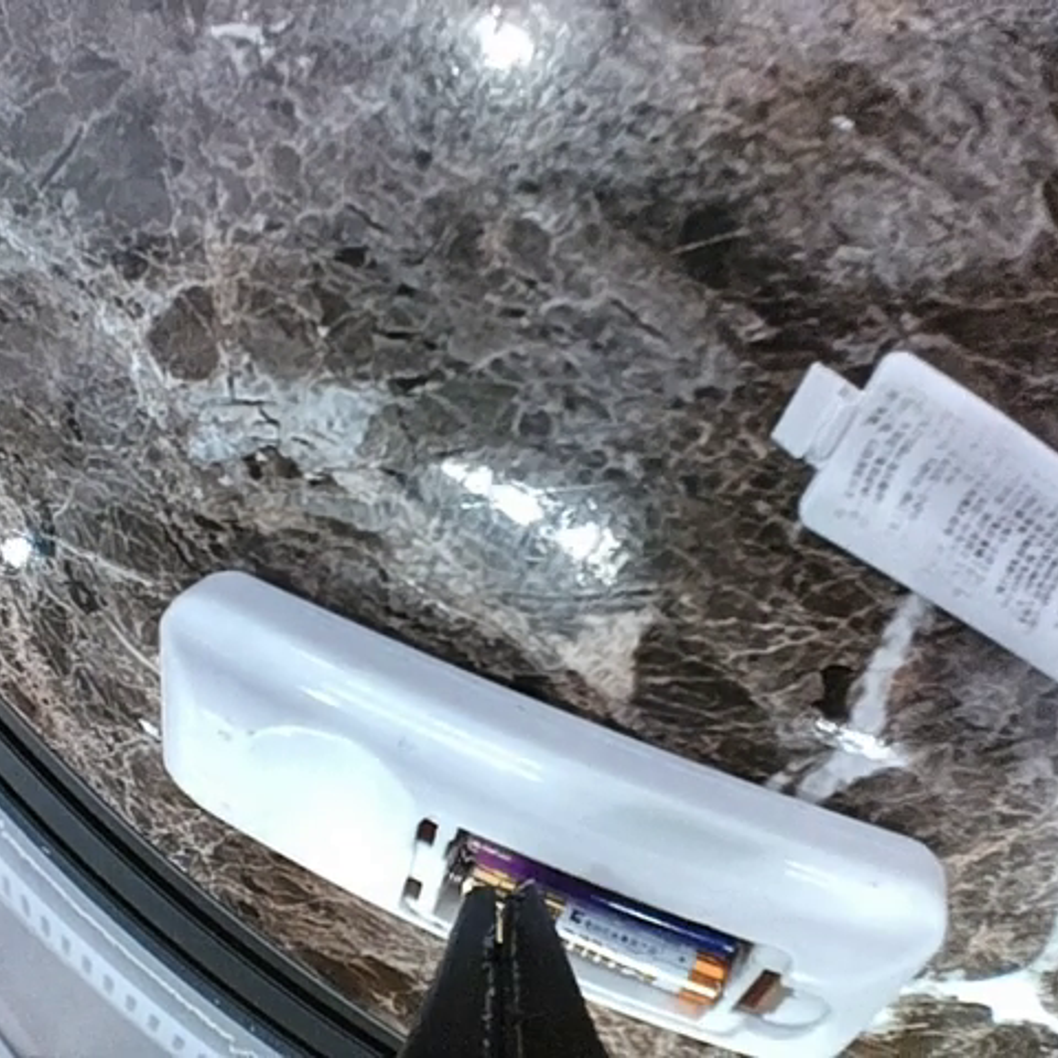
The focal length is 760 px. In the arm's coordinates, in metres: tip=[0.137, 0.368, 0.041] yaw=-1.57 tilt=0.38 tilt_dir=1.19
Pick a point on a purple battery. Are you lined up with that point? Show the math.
Purple battery: pixel (620, 940)
Where the gripper would land: (558, 803)
Offset right in the image ≈ 0.015 m
Offset up in the image ≈ -0.007 m
Image right, in the arm's axes = (cos(yaw), sin(yaw)) = (cos(-1.57), sin(-1.57)) = (0.001, -1.000)
Image up, in the arm's axes = (-sin(yaw), cos(yaw)) = (1.000, 0.001)
Move = offset right · image right + offset up · image up = 0.015 · (0.001, -1.000) + (-0.007) · (1.000, 0.001) = (-0.007, -0.015) m
Target = tip + move = (0.137, 0.368) + (-0.007, -0.015) = (0.130, 0.353) m
Length of the move = √((-0.007)² + (-0.015)²) = 0.017 m
Lined up (within 0.02 m)? 0.017 < 0.02, so yes
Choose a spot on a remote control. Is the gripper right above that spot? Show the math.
Remote control: pixel (477, 774)
Where the gripper would land: (558, 803)
Offset right in the image ≈ -0.007 m
Offset up in the image ≈ 0.017 m
Image right, in the arm's axes = (cos(yaw), sin(yaw)) = (cos(-1.57), sin(-1.57)) = (0.001, -1.000)
Image up, in the arm's axes = (-sin(yaw), cos(yaw)) = (1.000, 0.001)
Move = offset right · image right + offset up · image up = -0.007 · (0.001, -1.000) + 0.017 · (1.000, 0.001) = (0.017, 0.007) m
Target = tip + move = (0.137, 0.368) + (0.017, 0.007) = (0.154, 0.375) m
Length of the move = √(0.017² + 0.007²) = 0.018 m
Lined up (within 0.02 m)? 0.018 < 0.02, so yes
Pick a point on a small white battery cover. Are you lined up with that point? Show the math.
Small white battery cover: pixel (995, 519)
Where the gripper would land: (558, 803)
Offset right in the image ≈ 0.055 m
Offset up in the image ≈ 0.056 m
Image right, in the arm's axes = (cos(yaw), sin(yaw)) = (cos(-1.57), sin(-1.57)) = (0.001, -1.000)
Image up, in the arm's axes = (-sin(yaw), cos(yaw)) = (1.000, 0.001)
Move = offset right · image right + offset up · image up = 0.055 · (0.001, -1.000) + 0.056 · (1.000, 0.001) = (0.056, -0.055) m
Target = tip + move = (0.137, 0.368) + (0.056, -0.055) = (0.193, 0.313) m
Length of the move = √(0.056² + (-0.055)²) = 0.078 m
Lined up (within 0.02 m)? 0.078 ≥ 0.02, so no
